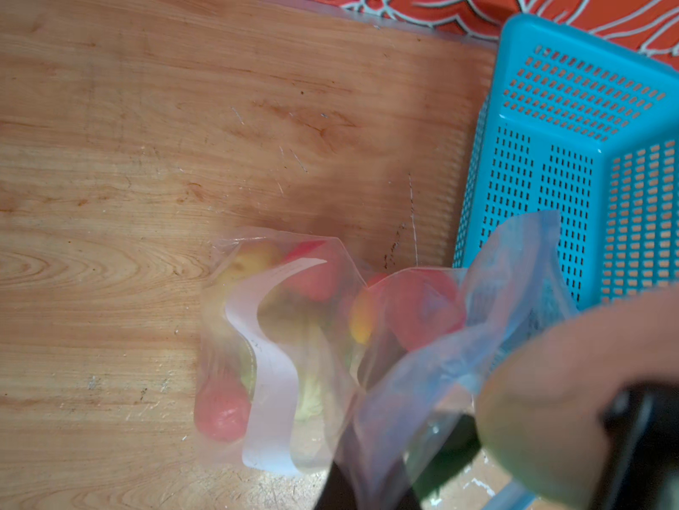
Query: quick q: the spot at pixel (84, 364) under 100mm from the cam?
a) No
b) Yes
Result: a
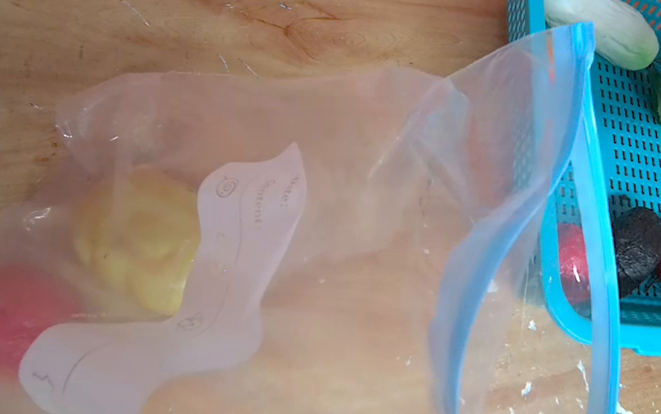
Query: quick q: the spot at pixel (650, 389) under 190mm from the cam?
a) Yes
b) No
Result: b
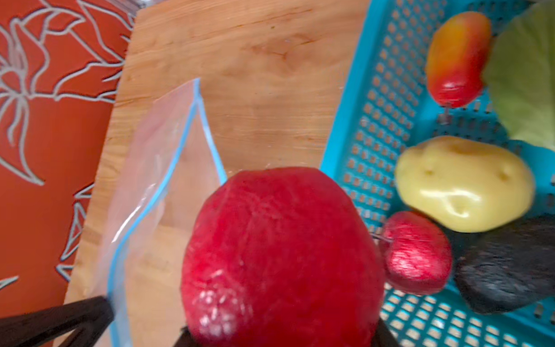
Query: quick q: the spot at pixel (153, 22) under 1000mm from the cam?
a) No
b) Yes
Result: b
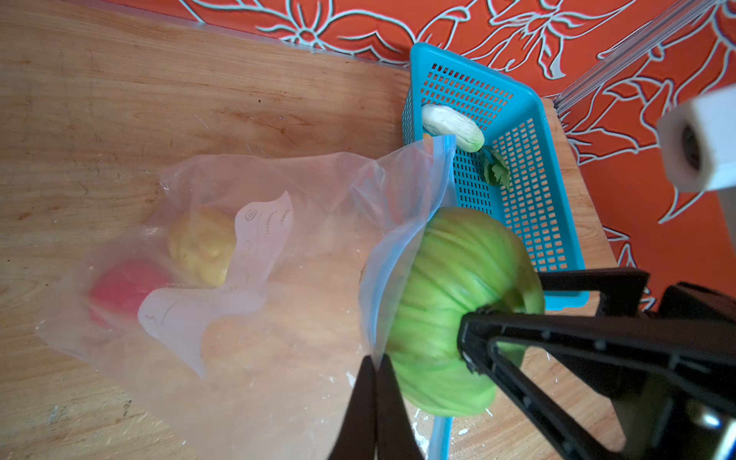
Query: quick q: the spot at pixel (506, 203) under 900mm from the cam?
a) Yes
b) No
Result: a
